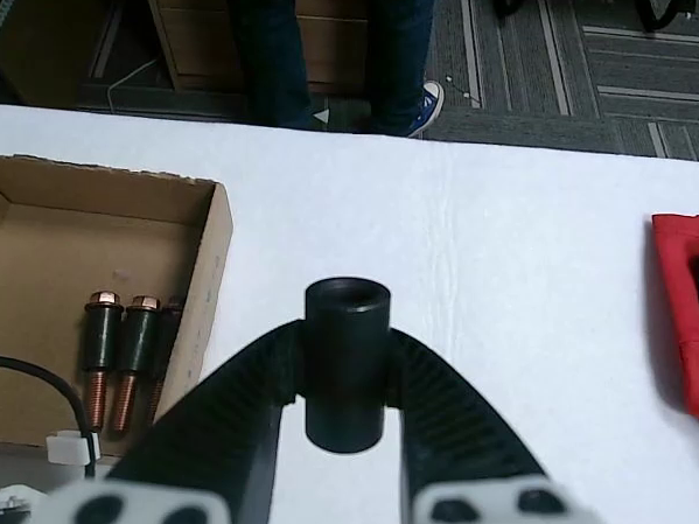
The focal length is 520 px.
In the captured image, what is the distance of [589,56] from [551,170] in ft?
3.889

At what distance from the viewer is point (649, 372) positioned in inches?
12.61

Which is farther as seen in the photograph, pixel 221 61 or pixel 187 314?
pixel 221 61

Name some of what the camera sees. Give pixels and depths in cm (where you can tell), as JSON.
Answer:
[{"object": "box", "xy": [207, 278], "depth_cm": 29.9}, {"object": "black sleeve", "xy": [347, 371]}]

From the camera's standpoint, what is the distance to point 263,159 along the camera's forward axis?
1.235 feet

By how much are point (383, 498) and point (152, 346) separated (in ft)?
0.503

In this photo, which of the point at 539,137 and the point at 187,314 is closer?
the point at 187,314

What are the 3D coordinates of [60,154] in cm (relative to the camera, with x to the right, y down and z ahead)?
(-19.8, -7.4, 36.7)

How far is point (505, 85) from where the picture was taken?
1299 mm

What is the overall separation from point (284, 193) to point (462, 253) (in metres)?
0.129

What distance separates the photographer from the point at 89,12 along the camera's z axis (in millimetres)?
1232

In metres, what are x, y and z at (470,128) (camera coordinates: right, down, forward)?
(0.285, -0.312, 1.229)

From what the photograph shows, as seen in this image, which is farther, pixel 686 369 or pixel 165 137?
pixel 165 137

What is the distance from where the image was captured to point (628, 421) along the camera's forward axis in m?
0.305

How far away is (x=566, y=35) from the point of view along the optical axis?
54.93 inches

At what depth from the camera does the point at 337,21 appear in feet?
3.612

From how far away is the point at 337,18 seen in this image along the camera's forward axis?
3.587ft

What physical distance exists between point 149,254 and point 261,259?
6.9 centimetres
